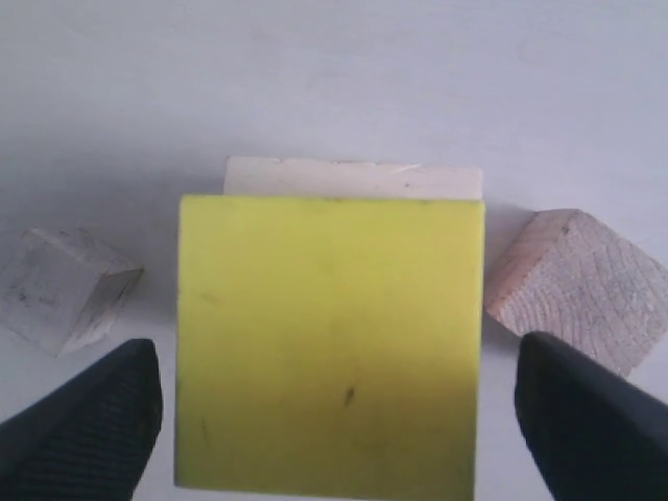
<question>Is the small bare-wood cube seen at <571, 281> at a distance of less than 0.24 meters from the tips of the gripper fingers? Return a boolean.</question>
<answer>True</answer>
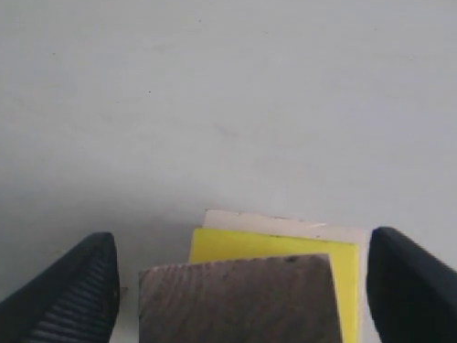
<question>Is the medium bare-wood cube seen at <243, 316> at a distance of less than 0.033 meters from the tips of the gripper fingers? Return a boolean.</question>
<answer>True</answer>
